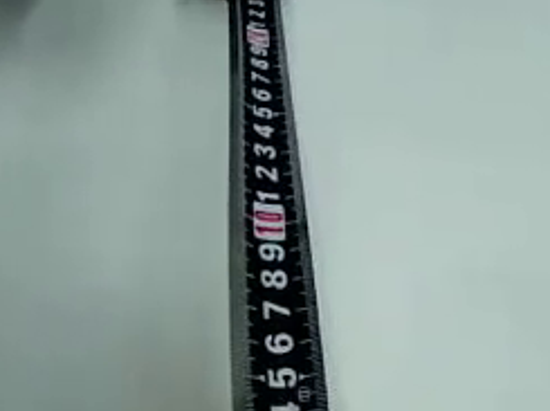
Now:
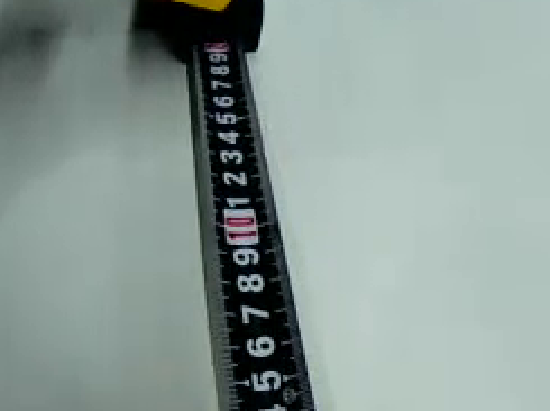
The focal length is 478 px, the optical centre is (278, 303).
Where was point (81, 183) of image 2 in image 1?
[125, 102]
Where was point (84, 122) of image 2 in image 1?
[131, 55]
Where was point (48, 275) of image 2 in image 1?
[86, 173]
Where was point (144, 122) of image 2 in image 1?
[186, 57]
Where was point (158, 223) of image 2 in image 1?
[191, 136]
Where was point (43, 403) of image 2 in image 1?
[68, 279]
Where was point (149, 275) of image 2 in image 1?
[179, 176]
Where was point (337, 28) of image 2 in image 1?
out of view
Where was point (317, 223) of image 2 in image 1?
[333, 146]
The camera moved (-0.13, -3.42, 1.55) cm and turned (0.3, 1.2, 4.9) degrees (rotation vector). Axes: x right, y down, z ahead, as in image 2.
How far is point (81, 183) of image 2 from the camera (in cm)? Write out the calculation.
Same point in image 1: (125, 102)
Lens distortion: too large to triangulate
Depth ≈ 17.5 cm
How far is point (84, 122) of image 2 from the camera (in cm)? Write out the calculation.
Same point in image 1: (131, 55)
Lens distortion: too large to triangulate
Depth ≈ 18.7 cm
